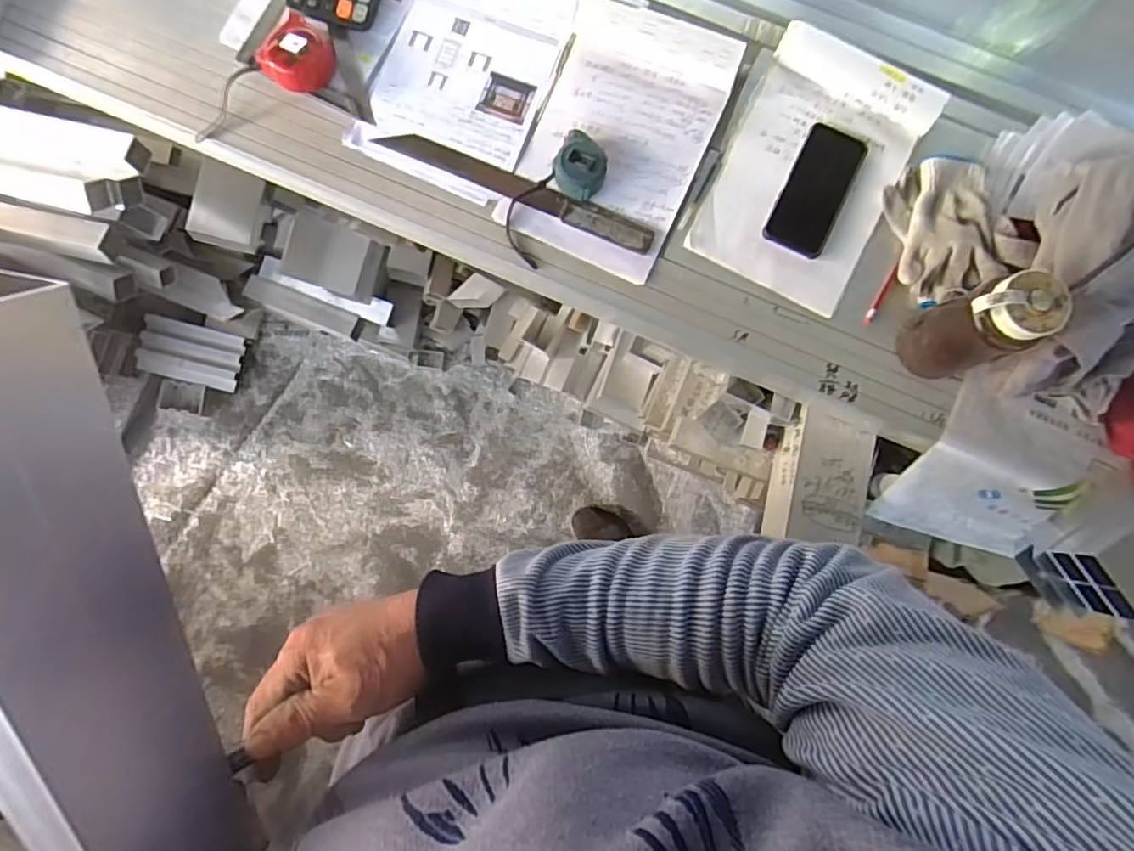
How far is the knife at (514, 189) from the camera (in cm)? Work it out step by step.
Edges: (392, 135), (653, 244)
Physical size across the line of sight ≈ 35.9 cm
Apparent size = √((653 - 392)² + (244 - 135)²) = 283 px
Focal length ≈ 610 px
Distance = focal length × physical size / apparent size = 610 × 35.9 / 283 = 77.4 cm
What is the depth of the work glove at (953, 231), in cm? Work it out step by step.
Edges: (925, 158), (959, 295)
Physical size across the line of sight ≈ 17.2 cm
Apparent size = √((959 - 925)² + (295 - 158)²) = 141 px
Distance = focal length × physical size / apparent size = 610 × 17.2 / 141 = 74.4 cm
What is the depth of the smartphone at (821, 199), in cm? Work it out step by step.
Edges: (841, 130), (786, 249)
Physical size across the line of sight ≈ 16.3 cm
Apparent size = √((841 - 786)² + (249 - 130)²) = 131 px
Distance = focal length × physical size / apparent size = 610 × 16.3 / 131 = 75.9 cm
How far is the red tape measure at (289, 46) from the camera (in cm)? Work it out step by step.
Edges: (268, 34), (332, 78)
Physical size across the line of sight ≈ 9.7 cm
Apparent size = √((332 - 268)² + (78 - 34)²) = 78 px
Distance = focal length × physical size / apparent size = 610 × 9.7 / 78 = 75.9 cm
